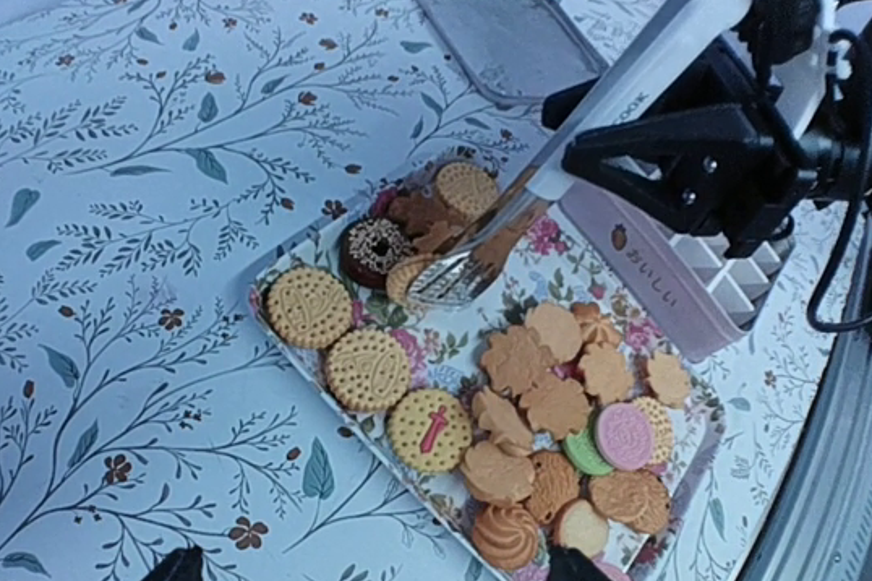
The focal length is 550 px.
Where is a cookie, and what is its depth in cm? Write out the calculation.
Position in the image: (308, 302)
Edges: (279, 278), (338, 336)
Apparent span = √((338 - 279)² + (336 - 278)²) = 83 px
Physical span ≈ 4.7 cm
Distance = focal length · physical span / apparent span = 550 · 4.7 / 83 = 31.1 cm
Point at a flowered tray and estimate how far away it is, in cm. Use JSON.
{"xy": [553, 265], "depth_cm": 38.2}
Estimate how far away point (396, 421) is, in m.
0.297
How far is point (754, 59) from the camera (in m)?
0.174
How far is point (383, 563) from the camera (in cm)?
26.9
